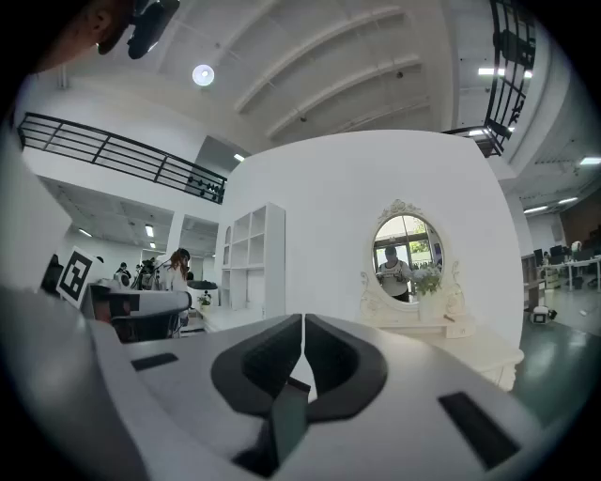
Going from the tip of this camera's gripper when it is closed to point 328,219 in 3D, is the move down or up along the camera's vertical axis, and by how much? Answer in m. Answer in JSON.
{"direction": "up", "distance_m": 0.249}

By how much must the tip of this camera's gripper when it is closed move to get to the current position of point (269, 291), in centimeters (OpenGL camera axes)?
(-28.9, -38.8, -110.2)

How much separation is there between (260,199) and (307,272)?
4.185 ft

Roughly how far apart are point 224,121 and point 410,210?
5367 mm

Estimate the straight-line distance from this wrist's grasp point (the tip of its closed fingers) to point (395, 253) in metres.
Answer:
0.95

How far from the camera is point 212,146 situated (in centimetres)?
342.7

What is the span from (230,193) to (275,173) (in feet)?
4.84

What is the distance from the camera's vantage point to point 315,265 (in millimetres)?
1192

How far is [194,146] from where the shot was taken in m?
2.74

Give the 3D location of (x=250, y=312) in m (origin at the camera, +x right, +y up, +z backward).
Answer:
(-0.587, -0.791, -1.454)

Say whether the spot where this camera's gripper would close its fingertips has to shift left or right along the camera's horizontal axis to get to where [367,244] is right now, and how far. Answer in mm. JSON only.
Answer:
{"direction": "right", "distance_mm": 451}

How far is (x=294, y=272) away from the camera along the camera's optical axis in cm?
132.8

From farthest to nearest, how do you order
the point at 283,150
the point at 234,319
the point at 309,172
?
the point at 283,150, the point at 309,172, the point at 234,319

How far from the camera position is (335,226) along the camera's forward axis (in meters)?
1.13

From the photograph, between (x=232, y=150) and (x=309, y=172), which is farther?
(x=232, y=150)

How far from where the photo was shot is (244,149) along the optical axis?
3848mm

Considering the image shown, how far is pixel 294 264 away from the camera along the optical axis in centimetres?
134.4

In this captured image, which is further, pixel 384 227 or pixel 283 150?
pixel 283 150

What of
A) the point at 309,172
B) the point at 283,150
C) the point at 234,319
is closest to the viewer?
the point at 234,319

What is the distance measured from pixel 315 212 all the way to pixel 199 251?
13.252 feet

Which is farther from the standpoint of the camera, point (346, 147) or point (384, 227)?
point (346, 147)

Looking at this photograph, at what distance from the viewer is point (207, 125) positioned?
291.3cm

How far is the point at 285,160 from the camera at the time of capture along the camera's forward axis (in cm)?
173.6

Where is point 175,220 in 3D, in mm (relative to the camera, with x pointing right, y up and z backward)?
(-2449, 425, -2175)

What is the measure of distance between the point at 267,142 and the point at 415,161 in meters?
5.40

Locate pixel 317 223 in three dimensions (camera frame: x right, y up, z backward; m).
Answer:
(0.139, 0.171, -1.248)

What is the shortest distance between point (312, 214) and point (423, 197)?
899 millimetres
